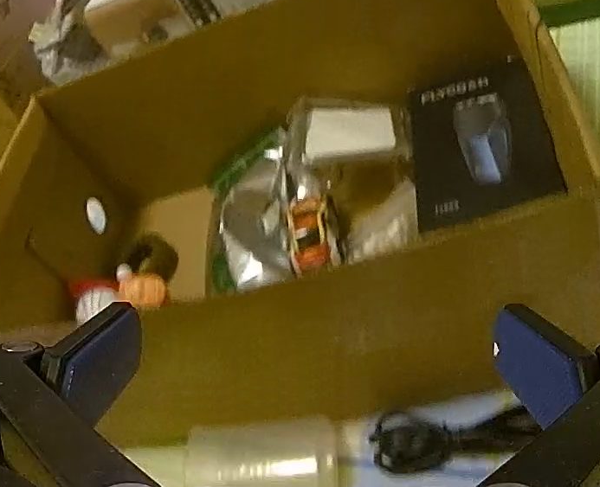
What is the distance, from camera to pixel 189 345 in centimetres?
26.6

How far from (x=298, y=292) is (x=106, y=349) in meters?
0.125

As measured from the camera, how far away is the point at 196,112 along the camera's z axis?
437 mm

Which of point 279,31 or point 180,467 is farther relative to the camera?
point 279,31

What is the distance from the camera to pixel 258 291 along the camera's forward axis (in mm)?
234

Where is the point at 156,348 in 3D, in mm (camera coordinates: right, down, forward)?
(-61, 45, 270)

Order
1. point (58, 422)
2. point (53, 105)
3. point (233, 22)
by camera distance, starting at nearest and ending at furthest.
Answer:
point (58, 422) → point (233, 22) → point (53, 105)

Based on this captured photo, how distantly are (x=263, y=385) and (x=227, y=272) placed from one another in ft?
0.319

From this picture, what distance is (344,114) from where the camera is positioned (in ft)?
1.352

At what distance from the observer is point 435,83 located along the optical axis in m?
0.391

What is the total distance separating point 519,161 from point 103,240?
304mm

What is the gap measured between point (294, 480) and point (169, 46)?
0.889 feet

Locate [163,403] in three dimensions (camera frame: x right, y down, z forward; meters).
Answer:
(-0.068, 0.081, 0.315)

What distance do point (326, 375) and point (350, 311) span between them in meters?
0.052

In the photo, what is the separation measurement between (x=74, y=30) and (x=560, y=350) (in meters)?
1.145

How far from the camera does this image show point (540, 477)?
0.064 m

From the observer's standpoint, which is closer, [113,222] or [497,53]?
[497,53]

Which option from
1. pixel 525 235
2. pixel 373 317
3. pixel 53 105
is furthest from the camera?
pixel 53 105

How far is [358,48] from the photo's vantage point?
392 mm

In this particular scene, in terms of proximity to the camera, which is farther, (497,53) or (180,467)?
(497,53)

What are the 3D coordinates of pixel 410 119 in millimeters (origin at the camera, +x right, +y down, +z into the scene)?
(67, -74, 381)

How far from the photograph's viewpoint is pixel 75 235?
0.443m

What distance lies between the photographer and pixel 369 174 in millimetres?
400
